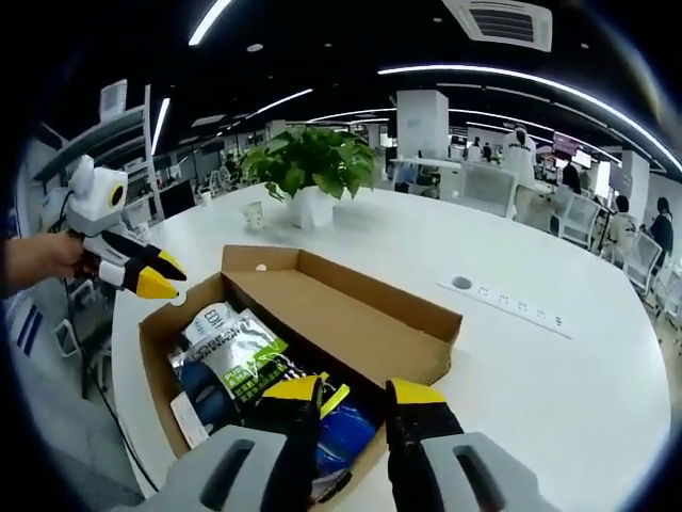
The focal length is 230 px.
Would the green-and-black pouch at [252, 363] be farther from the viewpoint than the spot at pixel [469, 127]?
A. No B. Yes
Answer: A
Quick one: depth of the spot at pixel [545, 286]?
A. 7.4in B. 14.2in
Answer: B
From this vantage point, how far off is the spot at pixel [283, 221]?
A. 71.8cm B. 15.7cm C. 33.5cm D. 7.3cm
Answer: A
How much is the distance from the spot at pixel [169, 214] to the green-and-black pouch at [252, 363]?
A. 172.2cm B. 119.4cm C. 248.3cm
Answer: C
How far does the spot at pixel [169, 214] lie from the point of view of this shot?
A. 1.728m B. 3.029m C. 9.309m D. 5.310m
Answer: A
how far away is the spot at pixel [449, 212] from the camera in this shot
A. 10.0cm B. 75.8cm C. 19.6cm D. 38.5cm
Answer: B
